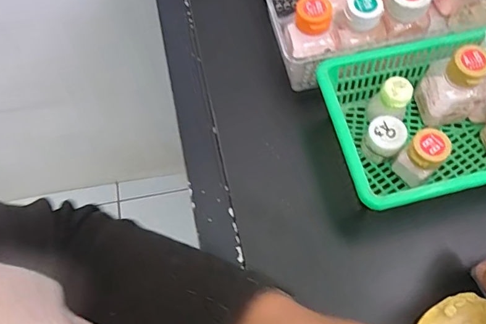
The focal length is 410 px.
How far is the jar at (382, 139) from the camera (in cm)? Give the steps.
Endpoints: (381, 115), (381, 163)
Actual span ≈ 4.0 cm
Apparent span = 163 − 115 = 48 px
Depth = focal length × actual span / apparent span = 410 × 4.0 / 48 = 34.2 cm
